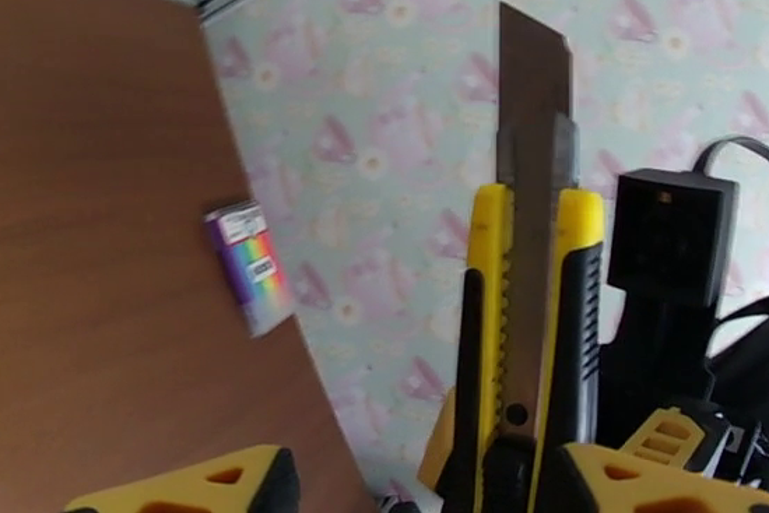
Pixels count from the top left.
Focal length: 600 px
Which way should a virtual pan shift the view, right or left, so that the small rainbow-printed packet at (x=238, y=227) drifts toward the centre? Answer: left
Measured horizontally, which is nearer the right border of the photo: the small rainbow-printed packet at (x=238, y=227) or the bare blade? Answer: the bare blade
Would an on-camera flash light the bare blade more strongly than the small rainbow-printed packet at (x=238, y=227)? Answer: yes
